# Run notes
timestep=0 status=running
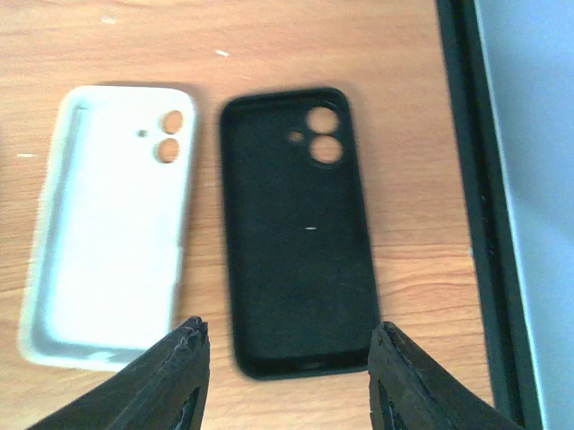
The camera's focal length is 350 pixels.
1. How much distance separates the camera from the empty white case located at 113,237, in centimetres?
The empty white case located at 113,237 sits about 19.2 centimetres away.
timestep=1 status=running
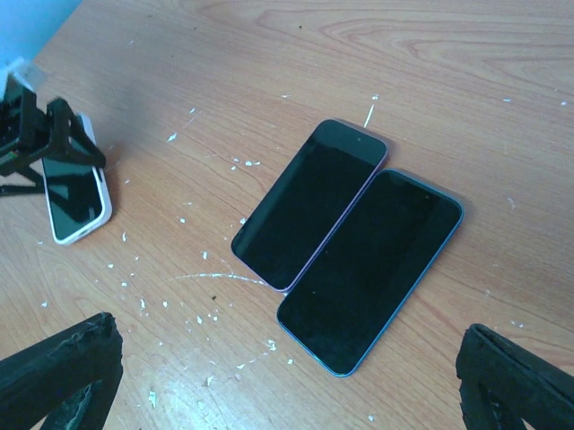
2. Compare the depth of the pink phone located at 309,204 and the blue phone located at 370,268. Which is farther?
It's the pink phone.
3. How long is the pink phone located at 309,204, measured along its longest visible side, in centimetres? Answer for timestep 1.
Somewhere around 14.6 centimetres.
